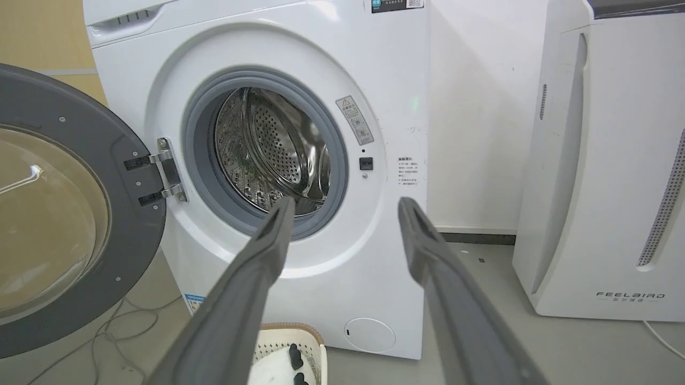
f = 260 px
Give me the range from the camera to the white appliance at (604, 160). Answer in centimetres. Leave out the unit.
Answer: 46.9
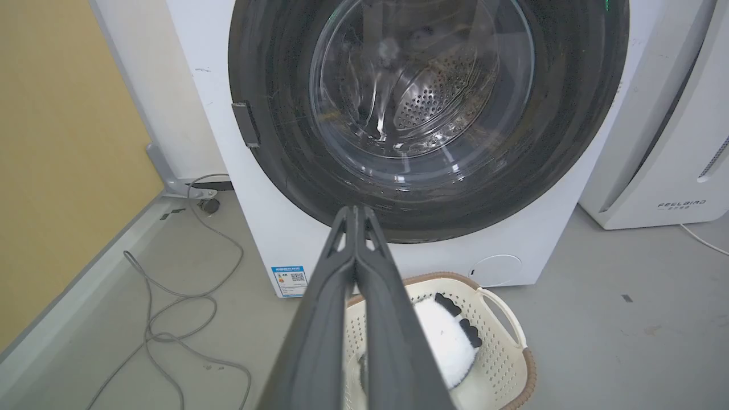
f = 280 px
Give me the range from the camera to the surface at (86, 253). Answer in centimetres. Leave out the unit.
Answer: 73.5
